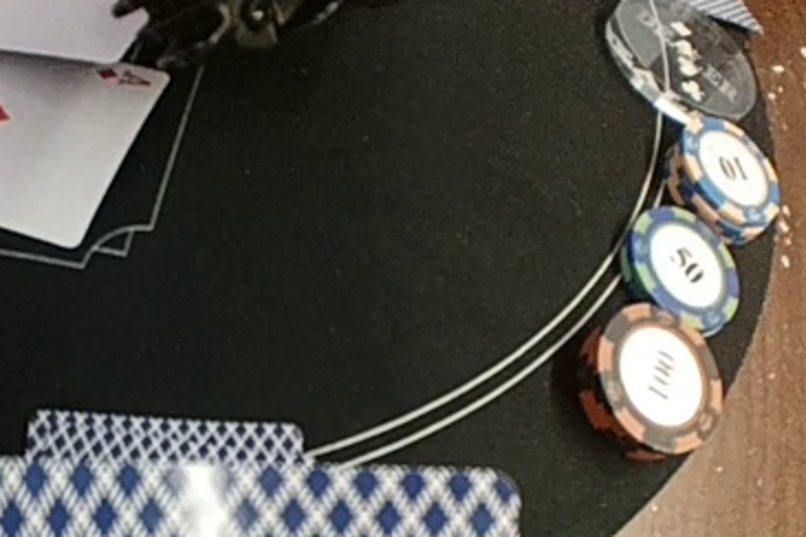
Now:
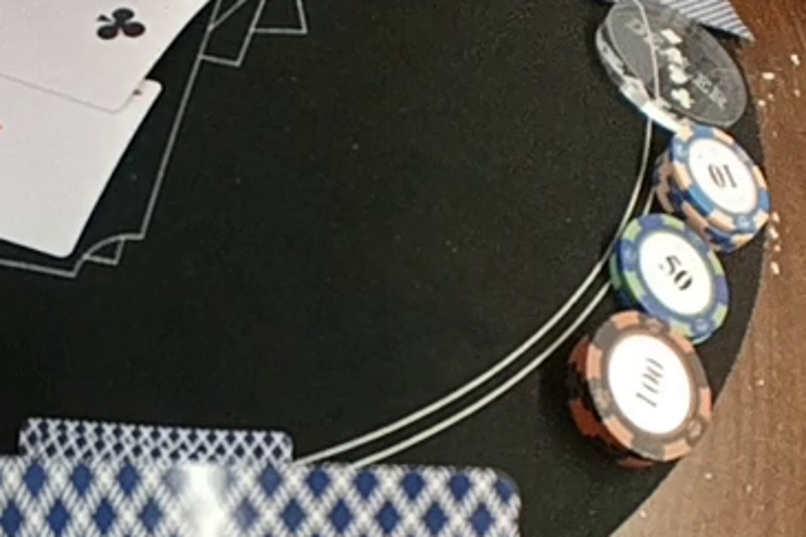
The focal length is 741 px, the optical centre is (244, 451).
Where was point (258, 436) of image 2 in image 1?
[269, 428]
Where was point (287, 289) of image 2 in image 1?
[297, 280]
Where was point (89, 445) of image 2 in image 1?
[98, 438]
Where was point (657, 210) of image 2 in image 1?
[668, 202]
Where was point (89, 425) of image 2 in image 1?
[98, 417]
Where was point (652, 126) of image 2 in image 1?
[663, 118]
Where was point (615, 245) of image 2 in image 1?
[626, 237]
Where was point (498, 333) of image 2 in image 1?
[509, 325]
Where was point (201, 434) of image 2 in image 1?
[211, 426]
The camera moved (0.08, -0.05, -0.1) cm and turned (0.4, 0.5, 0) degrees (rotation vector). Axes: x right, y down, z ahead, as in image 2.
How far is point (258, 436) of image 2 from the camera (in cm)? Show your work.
Match in image 1: (269, 428)
Lens distortion: small
Without the rotation = (269, 428) rotated by (-0.4, -0.5, 0) degrees = (263, 433)
Parallax in x = 263 - 258 = 5 px, too small to triangulate
Depth: about 16.8 cm
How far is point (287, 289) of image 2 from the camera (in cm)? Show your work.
Match in image 1: (297, 280)
Lens distortion: small
Without the rotation = (297, 280) rotated by (-0.4, -0.5, 0) degrees = (290, 286)
Parallax in x = 290 - 287 = 3 px, too small to triangulate
Depth: about 17.9 cm
